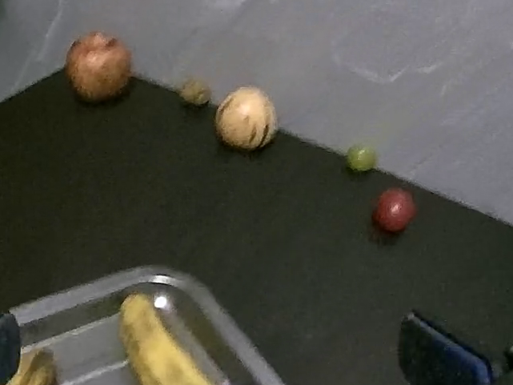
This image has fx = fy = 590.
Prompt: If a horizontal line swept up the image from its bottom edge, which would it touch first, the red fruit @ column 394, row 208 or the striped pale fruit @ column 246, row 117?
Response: the red fruit

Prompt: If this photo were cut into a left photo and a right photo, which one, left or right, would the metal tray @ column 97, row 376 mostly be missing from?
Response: right

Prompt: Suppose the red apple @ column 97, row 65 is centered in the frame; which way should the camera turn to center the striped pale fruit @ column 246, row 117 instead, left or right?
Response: right

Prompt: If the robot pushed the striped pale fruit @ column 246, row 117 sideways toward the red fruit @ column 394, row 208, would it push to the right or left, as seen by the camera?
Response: right

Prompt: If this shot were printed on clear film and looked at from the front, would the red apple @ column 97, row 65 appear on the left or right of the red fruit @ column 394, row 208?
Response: left

